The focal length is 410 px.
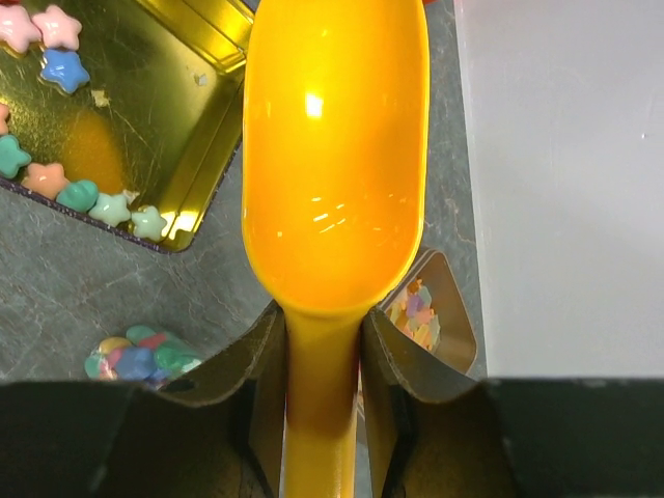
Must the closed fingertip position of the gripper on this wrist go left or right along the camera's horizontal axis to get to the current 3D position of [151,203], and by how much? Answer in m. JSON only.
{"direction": "left", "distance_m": 0.125}

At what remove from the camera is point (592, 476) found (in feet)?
0.097

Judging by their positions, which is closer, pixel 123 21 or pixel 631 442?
pixel 631 442

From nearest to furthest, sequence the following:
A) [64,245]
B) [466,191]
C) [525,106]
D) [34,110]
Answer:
1. [34,110]
2. [64,245]
3. [525,106]
4. [466,191]

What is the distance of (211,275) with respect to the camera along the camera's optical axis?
330 mm

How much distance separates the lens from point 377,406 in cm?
8.8

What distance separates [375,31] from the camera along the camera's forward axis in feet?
0.332

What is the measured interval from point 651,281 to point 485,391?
568 mm

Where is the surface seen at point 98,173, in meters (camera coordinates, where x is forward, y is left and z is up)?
(0.262, 0.152, 0.050)

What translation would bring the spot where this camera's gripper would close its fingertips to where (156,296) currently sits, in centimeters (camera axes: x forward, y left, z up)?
(15.4, 12.9, -1.4)

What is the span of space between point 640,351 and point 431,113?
1.312 feet

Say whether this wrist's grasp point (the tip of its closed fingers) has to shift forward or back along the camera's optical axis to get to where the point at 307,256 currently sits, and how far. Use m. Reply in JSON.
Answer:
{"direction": "back", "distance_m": 0.036}

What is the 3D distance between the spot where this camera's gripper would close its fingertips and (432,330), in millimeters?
418

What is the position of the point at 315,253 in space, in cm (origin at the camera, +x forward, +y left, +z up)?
(11.3, 0.4, -0.1)

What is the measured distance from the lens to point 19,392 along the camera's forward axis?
3.3 centimetres

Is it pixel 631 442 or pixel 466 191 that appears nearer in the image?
pixel 631 442

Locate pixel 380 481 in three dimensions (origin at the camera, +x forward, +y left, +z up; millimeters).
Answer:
(86, -11, -49)

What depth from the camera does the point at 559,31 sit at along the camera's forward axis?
1.484 feet

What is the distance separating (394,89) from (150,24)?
9.78 inches

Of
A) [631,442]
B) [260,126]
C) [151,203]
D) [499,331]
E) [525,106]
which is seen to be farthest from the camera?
[499,331]

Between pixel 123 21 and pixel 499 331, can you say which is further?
pixel 499 331

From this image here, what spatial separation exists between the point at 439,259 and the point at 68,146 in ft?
1.184

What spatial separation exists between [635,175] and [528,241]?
0.149 metres

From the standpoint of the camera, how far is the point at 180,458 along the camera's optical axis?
0.042 meters

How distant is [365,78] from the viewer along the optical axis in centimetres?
10.4

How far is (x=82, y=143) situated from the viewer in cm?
25.5

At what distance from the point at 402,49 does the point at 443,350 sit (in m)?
0.502
